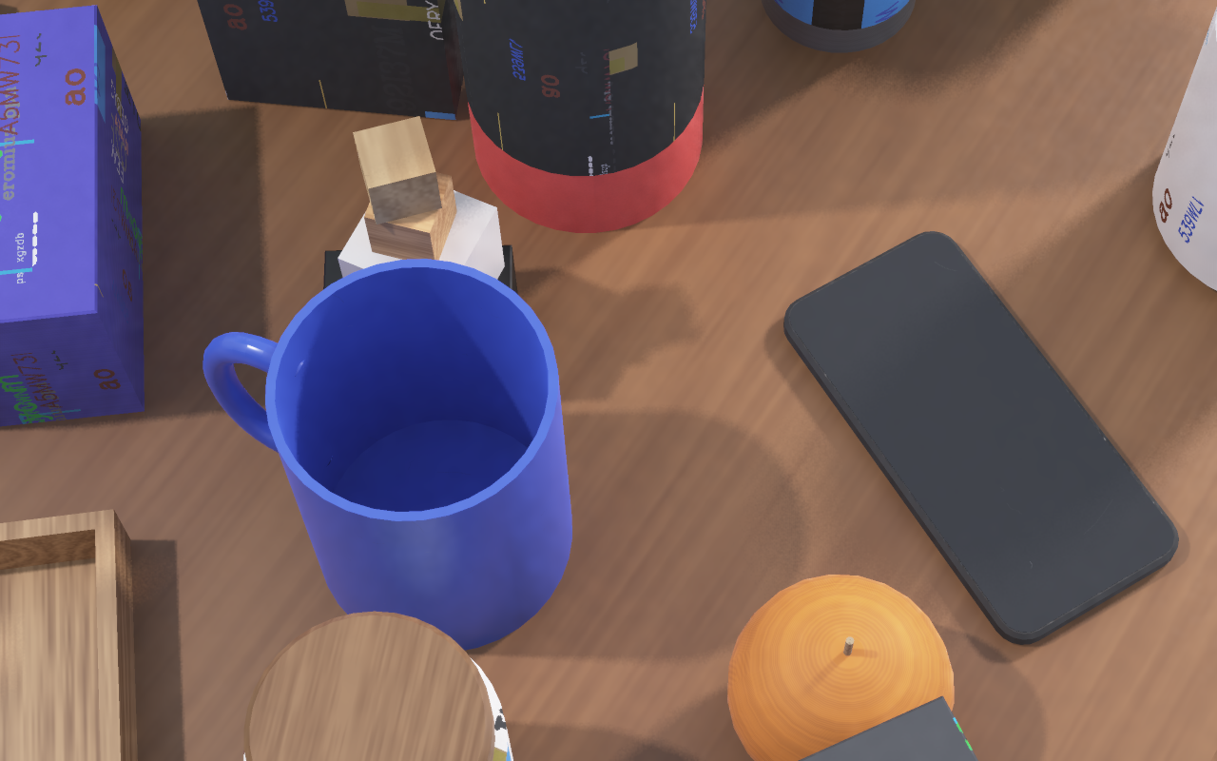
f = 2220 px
What's the z-distance of the mug at [415, 435] from the camera?
A: 79.1 centimetres B: 42.1 centimetres
A: 79.1 centimetres
For this image, determine the depth of the phone at [980, 437].
A: 78.1 centimetres B: 40.9 centimetres
A: 78.1 centimetres
Between the mug at [415, 435] and the phone at [980, 437], what's the distance?
A: 20.0 centimetres B: 13.5 centimetres
A: 20.0 centimetres
